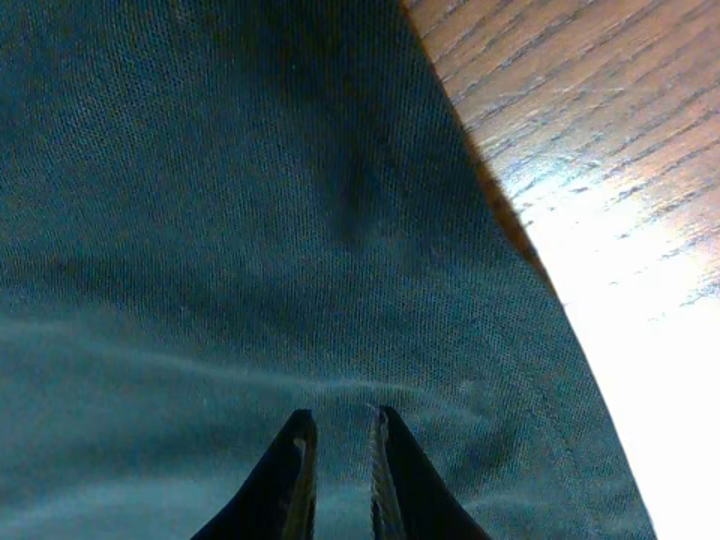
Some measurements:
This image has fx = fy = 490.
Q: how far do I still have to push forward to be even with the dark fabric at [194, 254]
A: Something like 1.6 inches.
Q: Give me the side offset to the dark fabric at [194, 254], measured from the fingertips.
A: I'd say 1.5 inches to the left.
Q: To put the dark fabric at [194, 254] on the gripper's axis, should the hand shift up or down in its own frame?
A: Shift up.
